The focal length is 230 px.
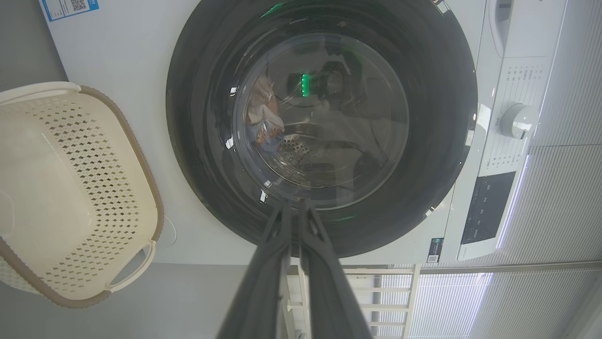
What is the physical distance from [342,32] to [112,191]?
1.716 ft

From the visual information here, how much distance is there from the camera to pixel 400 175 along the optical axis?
16.70 inches

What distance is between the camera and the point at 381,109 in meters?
0.415

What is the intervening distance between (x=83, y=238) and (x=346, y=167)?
509mm

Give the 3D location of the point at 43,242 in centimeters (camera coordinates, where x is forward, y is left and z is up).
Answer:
(35.9, 42.7, -10.3)

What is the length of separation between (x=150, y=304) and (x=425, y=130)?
83.1cm

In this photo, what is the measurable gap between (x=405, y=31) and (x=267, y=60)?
220mm

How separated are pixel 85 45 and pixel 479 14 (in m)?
0.677

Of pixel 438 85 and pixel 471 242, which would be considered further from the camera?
pixel 471 242

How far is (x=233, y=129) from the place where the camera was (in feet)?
1.444

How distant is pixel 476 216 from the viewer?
50.1 cm

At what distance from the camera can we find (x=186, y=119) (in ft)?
1.326

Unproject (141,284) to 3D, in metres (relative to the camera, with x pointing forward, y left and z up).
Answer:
(0.617, 0.438, -0.286)

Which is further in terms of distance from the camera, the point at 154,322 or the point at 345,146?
the point at 154,322

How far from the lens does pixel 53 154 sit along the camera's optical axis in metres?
0.397

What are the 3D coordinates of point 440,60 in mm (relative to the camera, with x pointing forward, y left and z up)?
(326, -202, 174)

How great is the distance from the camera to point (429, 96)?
0.361m

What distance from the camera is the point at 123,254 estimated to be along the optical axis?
396 millimetres

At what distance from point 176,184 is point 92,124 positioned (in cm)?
17.7

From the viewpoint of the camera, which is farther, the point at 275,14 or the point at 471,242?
the point at 471,242

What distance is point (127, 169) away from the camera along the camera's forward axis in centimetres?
44.5
